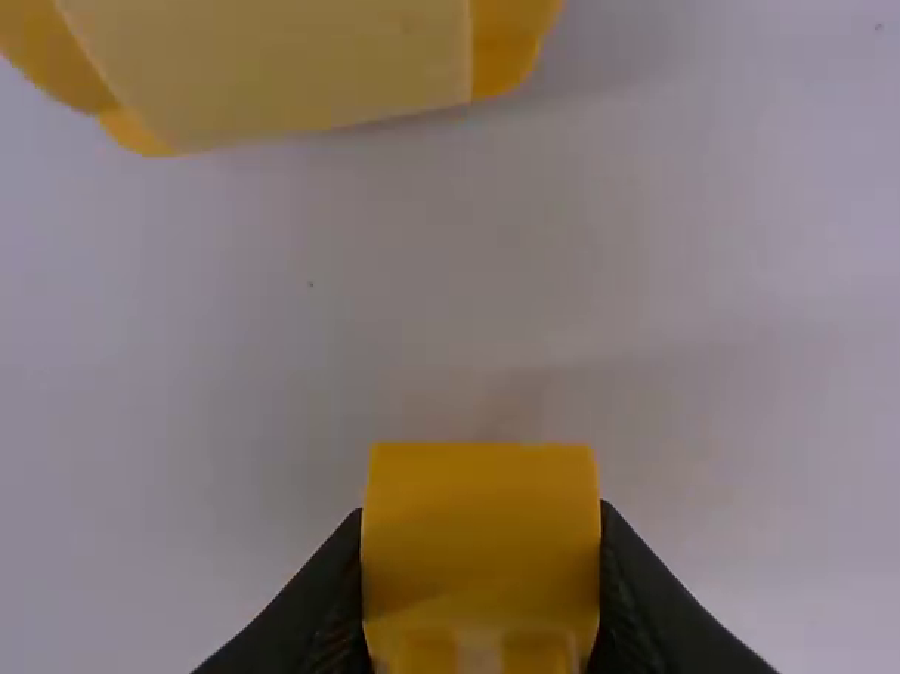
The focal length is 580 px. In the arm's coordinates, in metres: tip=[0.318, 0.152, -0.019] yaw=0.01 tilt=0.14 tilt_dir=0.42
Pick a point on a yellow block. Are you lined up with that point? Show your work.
Yellow block: pixel (481, 534)
Where the gripper would land: (478, 538)
Error right in the image ≈ -0.002 m
Error up in the image ≈ 0.011 m
Image right, in the arm's axes = (cos(yaw), sin(yaw)) = (cos(0.01), sin(0.01)) = (1.000, 0.010)
Image up, in the arm's axes = (-sin(yaw), cos(yaw)) = (-0.010, 1.000)
Move = error right × image right + error up × image up = -0.002 × (1.000, 0.010) + 0.011 × (-0.010, 1.000) = (-0.002, 0.011) m
New position = tip + move = (0.318, 0.152) + (-0.002, 0.011) = (0.316, 0.163) m
Length of the move = √((-0.002)² + 0.011²) = 0.011 m
Lined up (within 0.02 m)? 0.011 < 0.02, so yes
